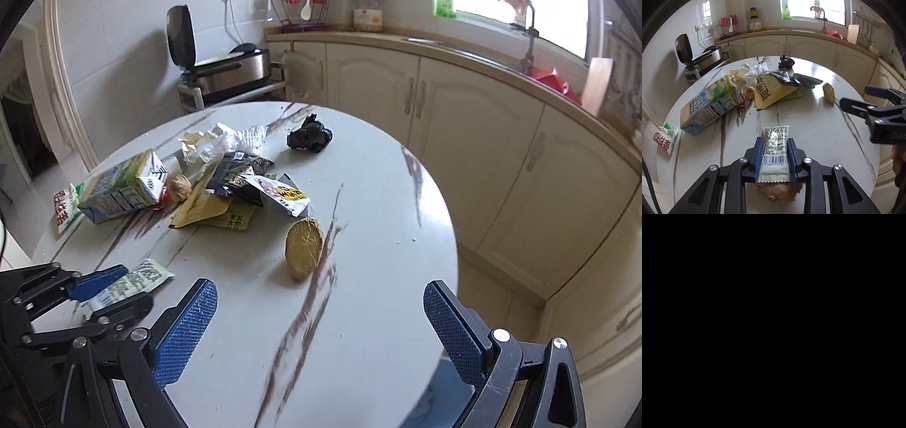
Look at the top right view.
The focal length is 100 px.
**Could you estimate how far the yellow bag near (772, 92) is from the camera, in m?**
0.185

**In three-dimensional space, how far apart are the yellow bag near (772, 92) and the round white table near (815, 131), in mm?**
100

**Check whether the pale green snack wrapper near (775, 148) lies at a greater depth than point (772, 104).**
No.

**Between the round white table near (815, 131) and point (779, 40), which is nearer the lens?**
round white table near (815, 131)

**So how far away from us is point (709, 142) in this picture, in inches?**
5.6

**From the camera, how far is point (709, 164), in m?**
0.118

